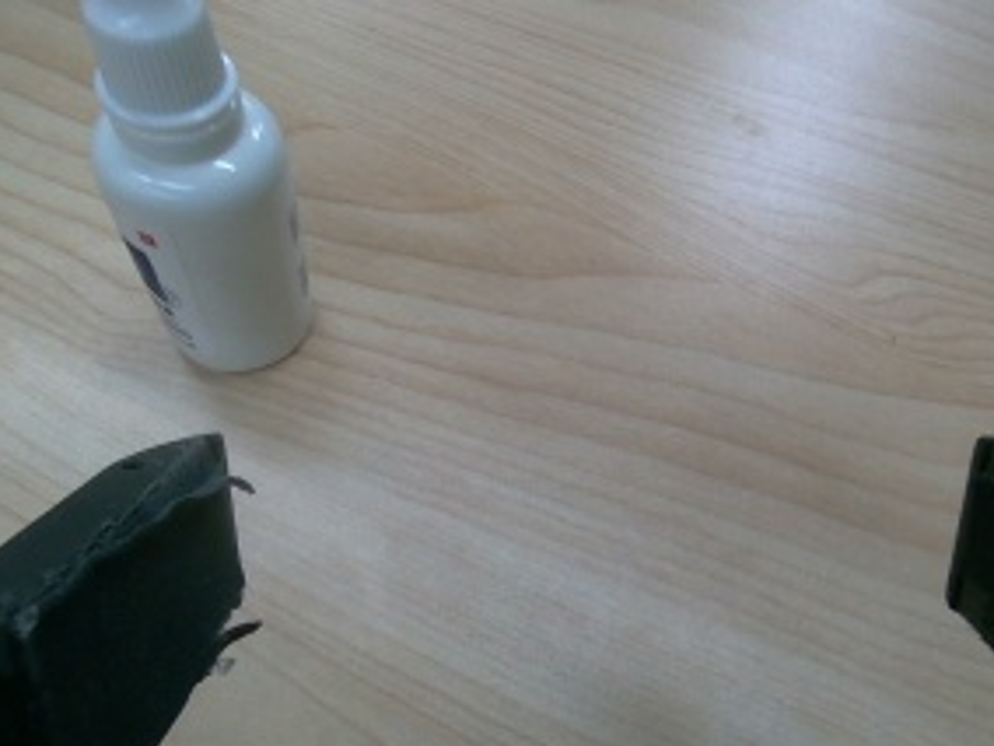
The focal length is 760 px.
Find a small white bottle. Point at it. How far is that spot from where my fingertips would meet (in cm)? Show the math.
Where the fingertips would meet: pixel (590, 464), depth ≈ 11.2 cm
Small white bottle: pixel (190, 141), depth ≈ 11.4 cm
Ahead = object depth − fingertip depth = 11.4 − 11.2 = 0.2 cm
Right of the fingertips ≈ -6.0 cm
Down from the fingertips ≈ -4.8 cm
Distance = √(ahead² + right² + down²) = √(0.2² + (-6.0)² + (-4.8)²) = 7.7 cm
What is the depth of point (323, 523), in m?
0.147
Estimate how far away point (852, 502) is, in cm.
16.5
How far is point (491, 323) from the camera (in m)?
0.175
